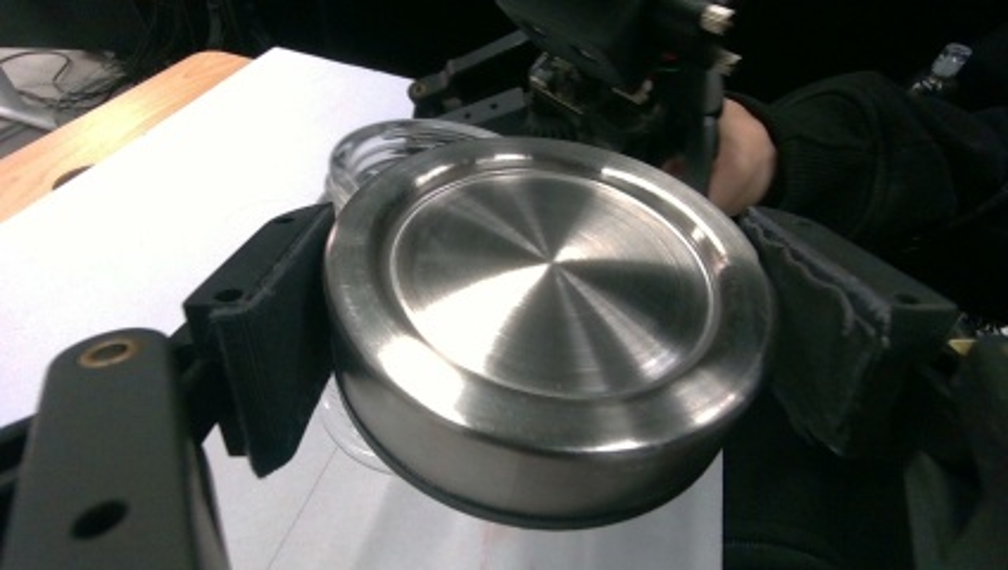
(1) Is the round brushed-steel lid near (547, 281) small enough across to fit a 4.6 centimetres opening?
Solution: Nope
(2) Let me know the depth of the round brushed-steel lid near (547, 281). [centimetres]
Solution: 8.3
